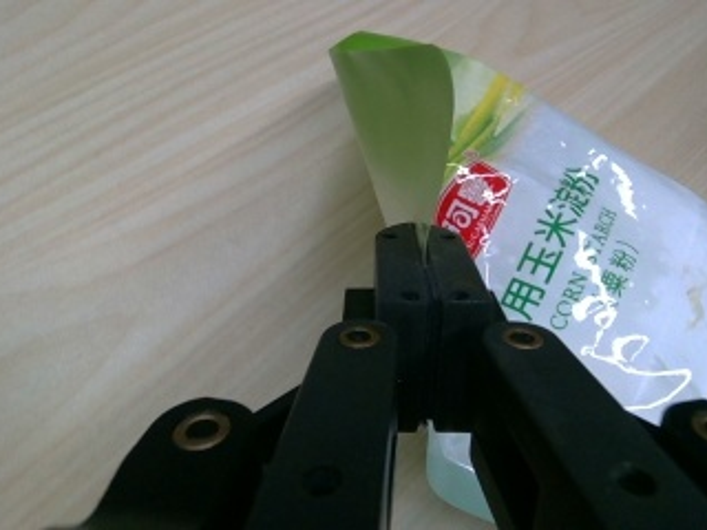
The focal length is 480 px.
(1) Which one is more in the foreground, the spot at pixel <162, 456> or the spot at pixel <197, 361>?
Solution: spot at pixel <162, 456>
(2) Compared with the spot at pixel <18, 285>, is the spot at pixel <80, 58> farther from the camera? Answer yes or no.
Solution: Yes.
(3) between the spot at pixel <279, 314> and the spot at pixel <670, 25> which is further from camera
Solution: spot at pixel <670, 25>
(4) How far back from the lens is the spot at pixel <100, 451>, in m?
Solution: 0.135
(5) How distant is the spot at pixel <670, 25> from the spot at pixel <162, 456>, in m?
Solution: 0.322
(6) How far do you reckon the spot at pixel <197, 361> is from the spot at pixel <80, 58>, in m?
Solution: 0.125
